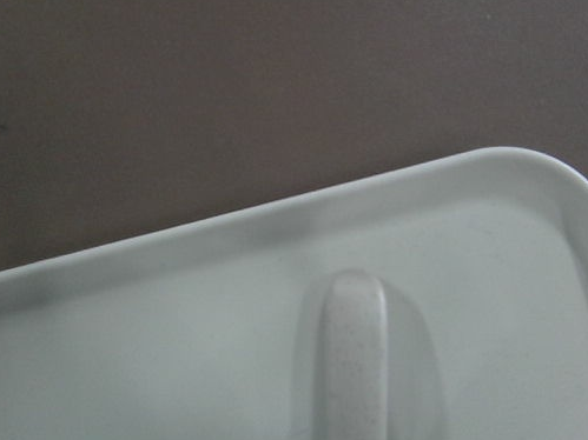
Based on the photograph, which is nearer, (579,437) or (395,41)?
(579,437)

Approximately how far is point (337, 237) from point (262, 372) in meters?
0.047

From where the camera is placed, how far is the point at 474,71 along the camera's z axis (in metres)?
0.176

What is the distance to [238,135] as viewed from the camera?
0.177 meters

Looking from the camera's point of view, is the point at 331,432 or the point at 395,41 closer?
the point at 331,432

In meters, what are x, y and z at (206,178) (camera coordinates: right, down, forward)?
(-0.028, -0.013, 0.176)

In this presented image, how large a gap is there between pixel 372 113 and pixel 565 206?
0.215ft

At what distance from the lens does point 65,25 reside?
7.32 inches

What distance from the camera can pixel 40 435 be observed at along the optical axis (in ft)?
0.541

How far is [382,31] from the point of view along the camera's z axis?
18.0cm

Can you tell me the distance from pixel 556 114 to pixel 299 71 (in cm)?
8.4

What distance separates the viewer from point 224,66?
18.1cm

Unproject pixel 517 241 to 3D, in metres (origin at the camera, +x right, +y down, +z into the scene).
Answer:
(0.069, 0.007, 0.167)

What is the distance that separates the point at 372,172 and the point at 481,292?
0.050 metres

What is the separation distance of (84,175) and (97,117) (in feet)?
0.065

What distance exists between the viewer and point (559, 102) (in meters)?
0.174

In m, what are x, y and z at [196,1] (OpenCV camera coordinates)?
(-0.033, -0.073, 0.185)

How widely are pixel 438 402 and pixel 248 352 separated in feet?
0.192

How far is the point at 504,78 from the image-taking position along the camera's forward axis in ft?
0.576

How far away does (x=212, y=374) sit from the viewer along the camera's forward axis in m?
0.165
